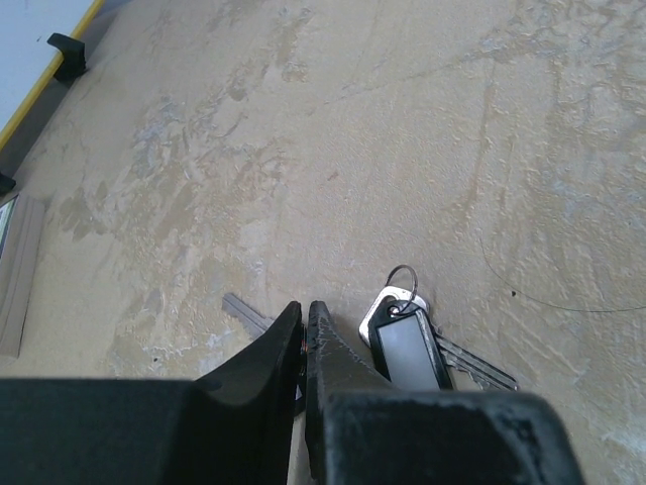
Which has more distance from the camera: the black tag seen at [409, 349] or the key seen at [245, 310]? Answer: The key, it's more distant.
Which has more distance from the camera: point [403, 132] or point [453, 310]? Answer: Point [403, 132], it's more distant.
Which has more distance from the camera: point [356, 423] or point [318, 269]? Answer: Point [318, 269], it's more distant.
